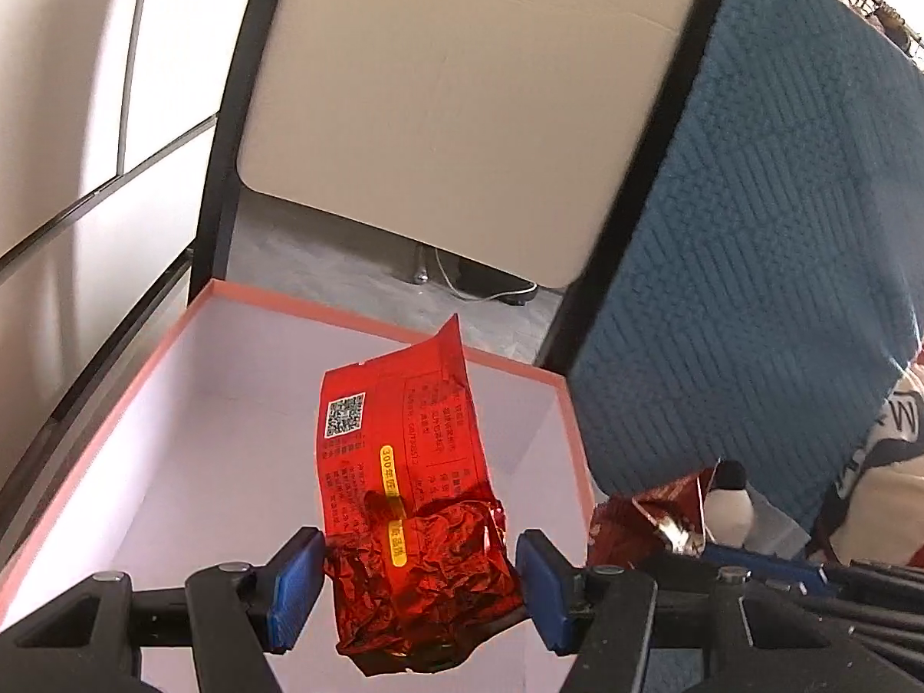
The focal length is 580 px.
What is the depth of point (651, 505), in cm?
18.0
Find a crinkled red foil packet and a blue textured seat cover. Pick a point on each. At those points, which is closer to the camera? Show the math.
Crinkled red foil packet: at (416, 561), depth ≈ 14.2 cm
Blue textured seat cover: at (813, 205), depth ≈ 37.2 cm
Compare the depths: 14.2 < 37.2
Answer: crinkled red foil packet
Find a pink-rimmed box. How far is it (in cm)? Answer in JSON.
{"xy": [199, 471], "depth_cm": 42.9}
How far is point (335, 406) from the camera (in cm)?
17.1
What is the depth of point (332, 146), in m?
0.418
